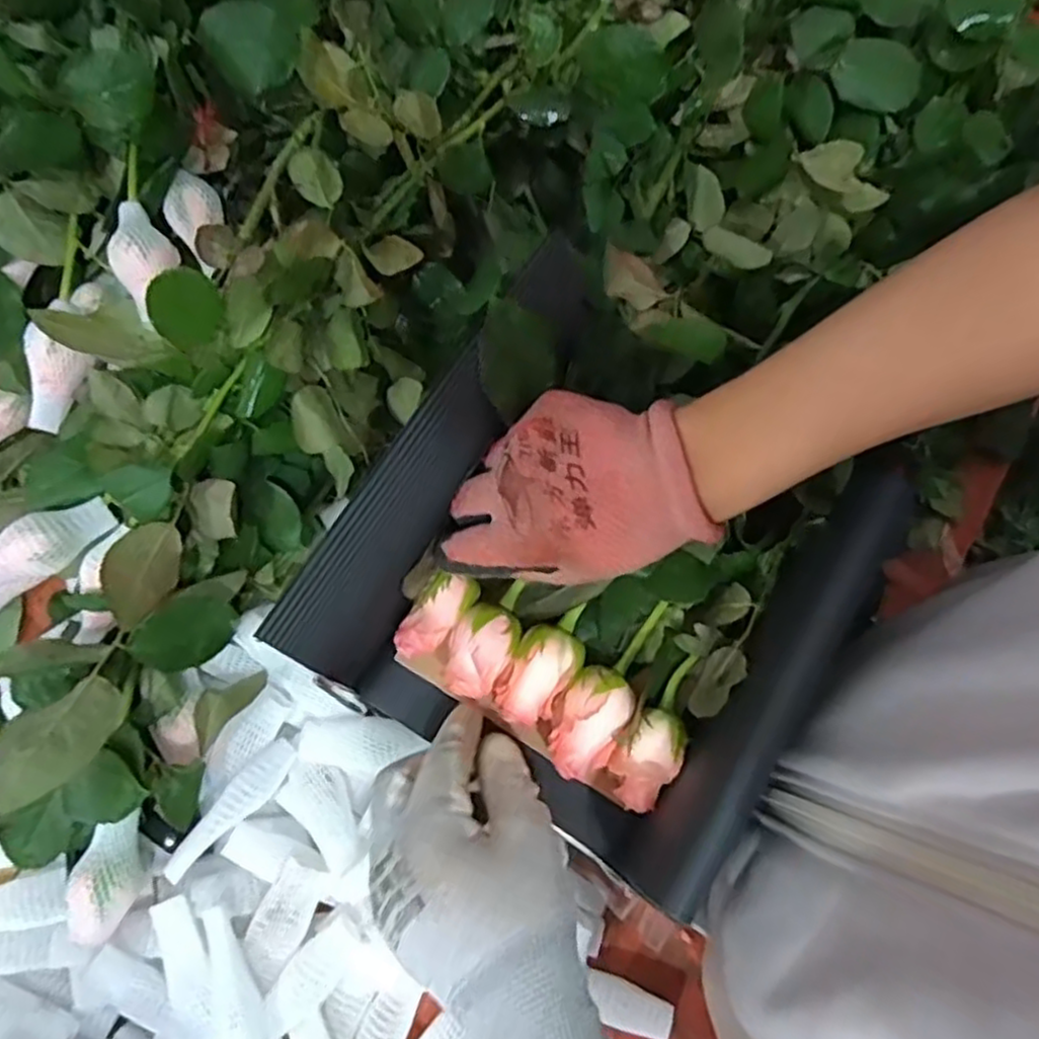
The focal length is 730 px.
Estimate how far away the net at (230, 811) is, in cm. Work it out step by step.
Endpoints: (293, 745), (164, 875)
Real size ≈ 10.0 cm
Apparent size = √((293 − 164)² + (875 − 745)²) = 183 px
Distance = focal length × real size ÷ apparent size = 730 × 10.0 ÷ 183 = 39.9 cm
